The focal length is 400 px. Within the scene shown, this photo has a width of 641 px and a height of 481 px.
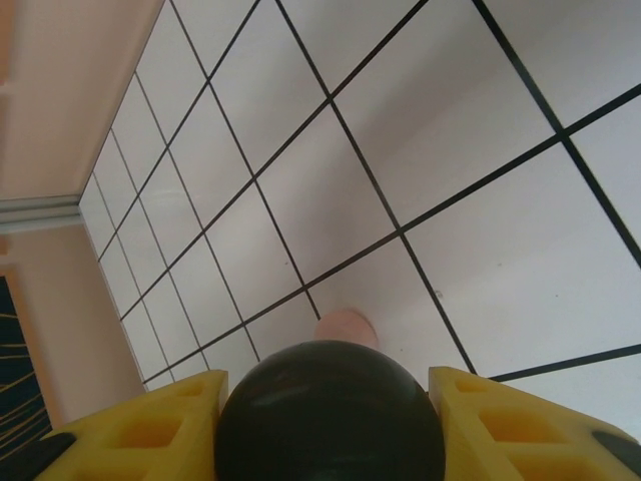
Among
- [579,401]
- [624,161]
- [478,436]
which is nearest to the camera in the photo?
[478,436]

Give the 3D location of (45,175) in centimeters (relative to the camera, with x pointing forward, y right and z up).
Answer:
(59.0, -41.4, 10.4)

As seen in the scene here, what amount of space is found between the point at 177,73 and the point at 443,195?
0.290 metres

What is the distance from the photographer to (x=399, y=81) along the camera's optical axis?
22.8cm

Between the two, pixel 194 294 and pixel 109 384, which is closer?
pixel 194 294

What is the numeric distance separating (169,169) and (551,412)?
1.369 ft

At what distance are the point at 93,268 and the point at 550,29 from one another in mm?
698

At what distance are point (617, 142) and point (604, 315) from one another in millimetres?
78

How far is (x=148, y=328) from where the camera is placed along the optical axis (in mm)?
533

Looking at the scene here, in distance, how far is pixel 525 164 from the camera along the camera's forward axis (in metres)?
0.192

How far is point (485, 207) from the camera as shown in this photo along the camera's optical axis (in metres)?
0.209

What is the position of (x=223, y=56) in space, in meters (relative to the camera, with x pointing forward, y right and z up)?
(0.328, -0.080, 0.157)

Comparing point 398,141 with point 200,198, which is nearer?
point 398,141

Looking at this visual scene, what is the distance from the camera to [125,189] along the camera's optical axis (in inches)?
19.73

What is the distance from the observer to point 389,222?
25.0cm

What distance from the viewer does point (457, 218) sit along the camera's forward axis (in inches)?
8.67

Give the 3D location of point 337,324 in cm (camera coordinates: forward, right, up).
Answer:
(27.6, 1.2, -5.5)

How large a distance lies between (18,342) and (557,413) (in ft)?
2.287

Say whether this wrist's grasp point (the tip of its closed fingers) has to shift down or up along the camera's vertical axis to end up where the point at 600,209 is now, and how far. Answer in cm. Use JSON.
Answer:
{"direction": "up", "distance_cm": 5.0}

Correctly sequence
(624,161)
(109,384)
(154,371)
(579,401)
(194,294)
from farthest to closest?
(109,384) > (154,371) > (194,294) > (579,401) > (624,161)

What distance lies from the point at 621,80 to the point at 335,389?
17.6 centimetres

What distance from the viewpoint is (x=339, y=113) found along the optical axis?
0.855 feet

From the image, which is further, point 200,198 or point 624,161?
point 200,198

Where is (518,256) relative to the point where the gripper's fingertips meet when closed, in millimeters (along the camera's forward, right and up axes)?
(109, 100, 29)

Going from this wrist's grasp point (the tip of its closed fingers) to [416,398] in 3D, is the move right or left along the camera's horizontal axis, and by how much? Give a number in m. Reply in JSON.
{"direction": "right", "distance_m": 0.018}

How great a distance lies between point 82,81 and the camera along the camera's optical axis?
18.02 inches

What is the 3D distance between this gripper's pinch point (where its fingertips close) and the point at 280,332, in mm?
256
